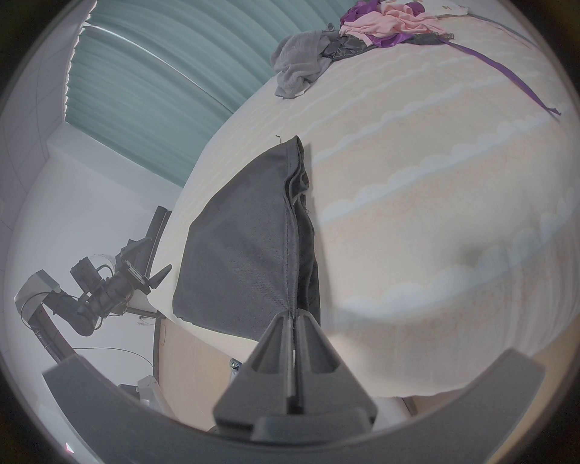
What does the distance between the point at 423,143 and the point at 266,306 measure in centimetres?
17.9

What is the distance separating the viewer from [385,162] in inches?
4.27

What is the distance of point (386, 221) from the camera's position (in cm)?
9.4

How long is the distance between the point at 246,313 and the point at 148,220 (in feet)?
9.311

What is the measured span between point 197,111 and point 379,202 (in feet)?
6.512

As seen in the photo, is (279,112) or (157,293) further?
(157,293)

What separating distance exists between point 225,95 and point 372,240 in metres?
1.814

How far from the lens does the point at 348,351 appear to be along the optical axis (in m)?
0.078

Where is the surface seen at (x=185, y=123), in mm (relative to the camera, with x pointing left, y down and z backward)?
(1178, -1228, -1336)

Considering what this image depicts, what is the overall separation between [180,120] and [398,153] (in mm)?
2119

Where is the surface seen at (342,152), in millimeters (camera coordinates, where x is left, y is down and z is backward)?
(-53, -80, -143)

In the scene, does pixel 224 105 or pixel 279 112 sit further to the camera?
pixel 224 105

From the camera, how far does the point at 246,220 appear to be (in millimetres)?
171

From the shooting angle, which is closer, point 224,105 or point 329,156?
point 329,156

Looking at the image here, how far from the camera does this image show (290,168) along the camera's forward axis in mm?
153

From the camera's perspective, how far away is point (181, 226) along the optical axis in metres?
0.507

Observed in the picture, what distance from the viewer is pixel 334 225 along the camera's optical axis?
0.119 m

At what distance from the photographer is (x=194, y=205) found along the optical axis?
467mm

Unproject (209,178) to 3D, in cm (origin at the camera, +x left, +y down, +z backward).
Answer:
(27.1, -18.3, -47.9)

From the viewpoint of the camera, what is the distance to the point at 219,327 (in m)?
0.139

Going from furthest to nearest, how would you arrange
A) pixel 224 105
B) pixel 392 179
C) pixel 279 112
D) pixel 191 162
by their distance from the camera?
1. pixel 191 162
2. pixel 224 105
3. pixel 279 112
4. pixel 392 179

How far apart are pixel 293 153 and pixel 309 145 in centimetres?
3.9

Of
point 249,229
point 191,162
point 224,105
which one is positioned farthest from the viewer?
point 191,162
